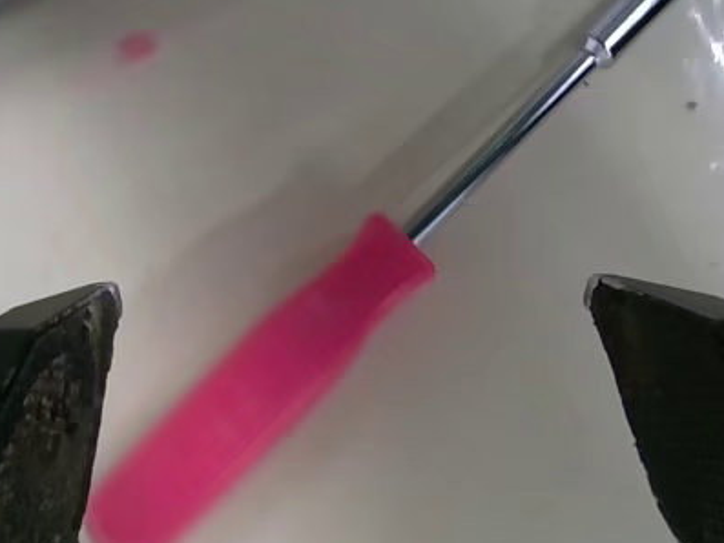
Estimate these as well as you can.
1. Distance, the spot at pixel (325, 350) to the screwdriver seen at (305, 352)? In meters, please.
0.004 meters.
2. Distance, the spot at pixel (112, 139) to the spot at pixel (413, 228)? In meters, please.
0.063 meters.
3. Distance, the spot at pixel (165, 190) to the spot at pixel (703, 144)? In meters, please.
0.107 meters.
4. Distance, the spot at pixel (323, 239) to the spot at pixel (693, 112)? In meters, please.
0.077 meters.
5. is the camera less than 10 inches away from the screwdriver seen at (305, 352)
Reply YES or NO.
YES.
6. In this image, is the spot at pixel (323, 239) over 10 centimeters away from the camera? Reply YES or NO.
YES.
